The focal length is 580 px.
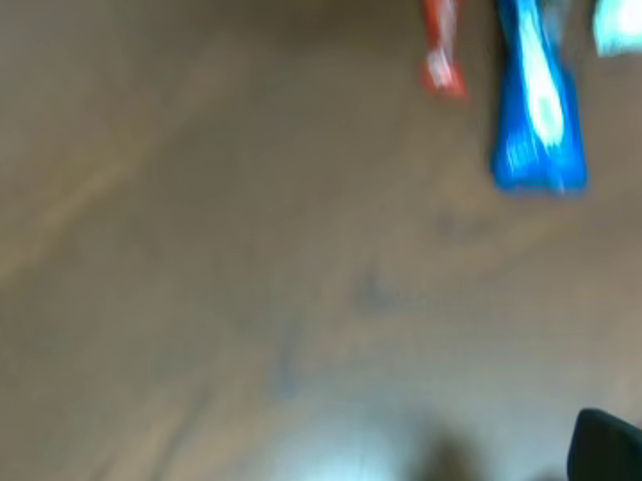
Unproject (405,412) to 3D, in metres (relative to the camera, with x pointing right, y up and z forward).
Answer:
(0.059, -0.123, 0.417)

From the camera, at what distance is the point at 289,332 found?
43.3cm

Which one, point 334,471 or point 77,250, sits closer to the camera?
point 334,471

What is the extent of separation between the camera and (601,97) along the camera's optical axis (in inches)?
16.32

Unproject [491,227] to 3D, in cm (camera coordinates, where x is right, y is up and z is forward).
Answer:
(11.7, 0.9, 41.9)

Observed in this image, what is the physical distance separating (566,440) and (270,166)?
0.929 ft

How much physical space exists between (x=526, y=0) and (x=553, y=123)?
86 mm

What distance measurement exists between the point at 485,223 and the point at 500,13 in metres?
0.150

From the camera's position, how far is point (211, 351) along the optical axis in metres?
0.441

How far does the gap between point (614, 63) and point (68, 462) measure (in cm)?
50.7

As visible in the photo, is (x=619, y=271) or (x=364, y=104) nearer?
(x=619, y=271)

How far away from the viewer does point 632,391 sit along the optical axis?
397mm

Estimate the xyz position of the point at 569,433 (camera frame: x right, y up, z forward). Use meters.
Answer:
(0.165, -0.130, 0.401)

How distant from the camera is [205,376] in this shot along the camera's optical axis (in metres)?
0.441

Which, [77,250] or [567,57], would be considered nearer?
[567,57]

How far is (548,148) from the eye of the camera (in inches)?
15.50

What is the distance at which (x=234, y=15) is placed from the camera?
46.0 cm

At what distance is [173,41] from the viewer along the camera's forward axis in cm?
46.6

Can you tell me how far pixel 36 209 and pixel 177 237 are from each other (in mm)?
133

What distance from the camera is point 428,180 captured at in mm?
427

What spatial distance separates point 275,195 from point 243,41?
0.412 ft
